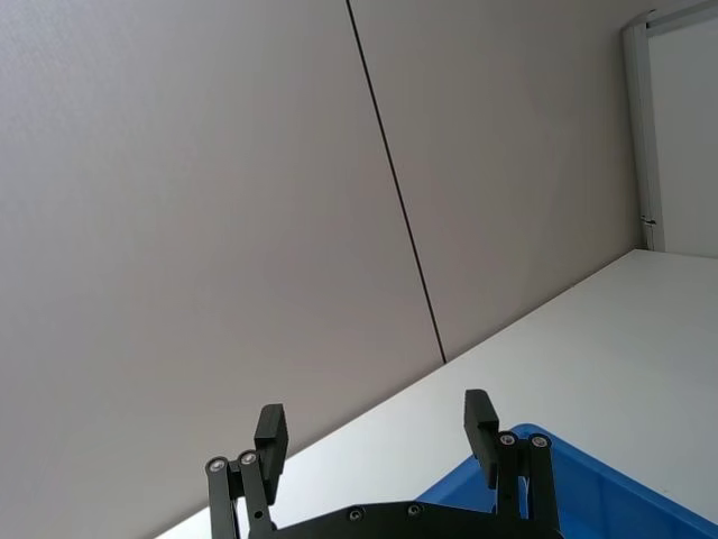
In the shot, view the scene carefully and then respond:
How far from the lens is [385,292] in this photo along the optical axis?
561 millimetres

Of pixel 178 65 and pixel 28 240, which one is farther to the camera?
pixel 178 65

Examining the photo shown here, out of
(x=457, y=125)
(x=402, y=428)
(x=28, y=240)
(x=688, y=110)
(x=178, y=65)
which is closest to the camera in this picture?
(x=28, y=240)

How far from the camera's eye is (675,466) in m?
0.367

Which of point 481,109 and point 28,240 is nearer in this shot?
point 28,240

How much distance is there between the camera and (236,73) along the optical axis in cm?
44.2

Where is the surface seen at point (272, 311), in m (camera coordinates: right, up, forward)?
(-0.100, -0.054, 0.497)

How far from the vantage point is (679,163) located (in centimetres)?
66.2

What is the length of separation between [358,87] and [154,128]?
0.224 m

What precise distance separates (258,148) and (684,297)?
1.924 ft

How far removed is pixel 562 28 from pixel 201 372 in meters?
0.661

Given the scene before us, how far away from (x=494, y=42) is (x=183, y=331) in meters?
0.523

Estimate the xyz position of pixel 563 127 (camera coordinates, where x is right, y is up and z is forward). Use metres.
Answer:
(0.303, 0.203, 0.657)

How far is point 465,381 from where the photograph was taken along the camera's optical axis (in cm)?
55.7

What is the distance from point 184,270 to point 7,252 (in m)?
0.146

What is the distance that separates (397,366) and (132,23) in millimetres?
476

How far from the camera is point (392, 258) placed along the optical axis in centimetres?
55.8

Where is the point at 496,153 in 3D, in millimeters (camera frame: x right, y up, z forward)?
(187, 151, 607)

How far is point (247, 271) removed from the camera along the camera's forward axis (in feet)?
1.566

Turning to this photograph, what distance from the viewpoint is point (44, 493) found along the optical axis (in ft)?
1.378

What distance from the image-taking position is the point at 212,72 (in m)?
0.432

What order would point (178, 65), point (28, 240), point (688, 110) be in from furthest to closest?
point (688, 110) > point (178, 65) > point (28, 240)

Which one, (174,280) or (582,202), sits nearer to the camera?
(174,280)
